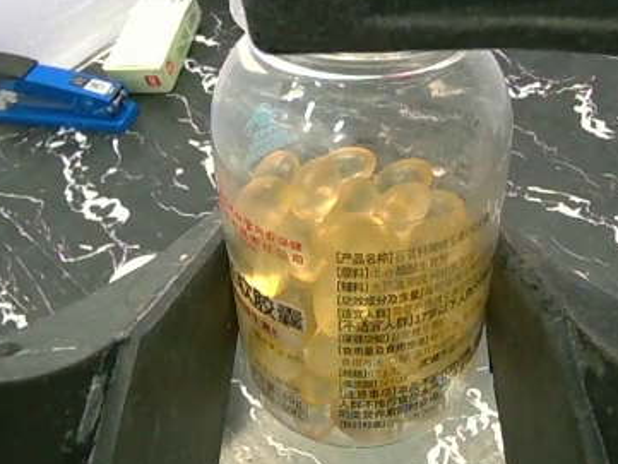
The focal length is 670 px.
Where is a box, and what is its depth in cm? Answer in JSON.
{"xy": [146, 59], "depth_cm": 59.4}
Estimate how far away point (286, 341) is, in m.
0.113
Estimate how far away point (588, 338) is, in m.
0.081
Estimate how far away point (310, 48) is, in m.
0.072
